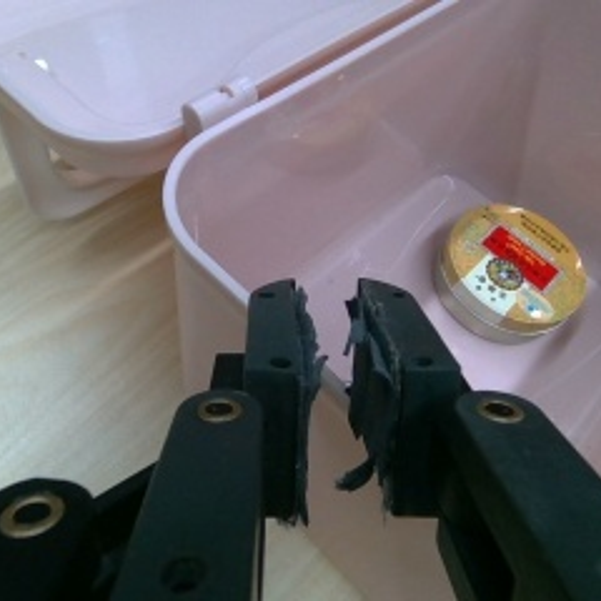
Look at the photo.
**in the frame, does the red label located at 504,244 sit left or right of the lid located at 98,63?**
right

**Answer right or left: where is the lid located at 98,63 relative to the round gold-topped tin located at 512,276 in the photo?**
left

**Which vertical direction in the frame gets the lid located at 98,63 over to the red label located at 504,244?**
down

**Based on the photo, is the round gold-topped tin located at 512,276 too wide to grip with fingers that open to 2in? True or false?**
true

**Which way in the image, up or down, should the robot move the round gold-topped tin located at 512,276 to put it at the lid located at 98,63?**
up

